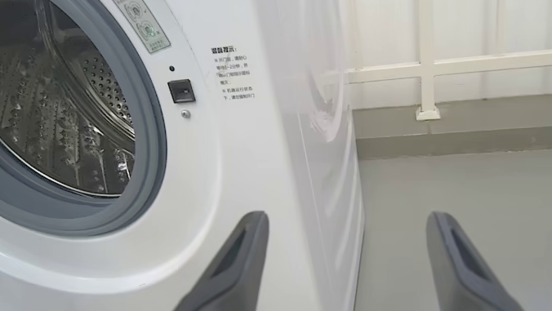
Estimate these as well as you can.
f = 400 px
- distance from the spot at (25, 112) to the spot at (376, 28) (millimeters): 854
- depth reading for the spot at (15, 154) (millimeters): 588
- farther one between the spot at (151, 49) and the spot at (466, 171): spot at (466, 171)
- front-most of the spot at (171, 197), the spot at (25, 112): spot at (171, 197)
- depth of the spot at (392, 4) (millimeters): 1074
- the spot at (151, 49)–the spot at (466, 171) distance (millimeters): 858
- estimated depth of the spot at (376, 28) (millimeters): 1117
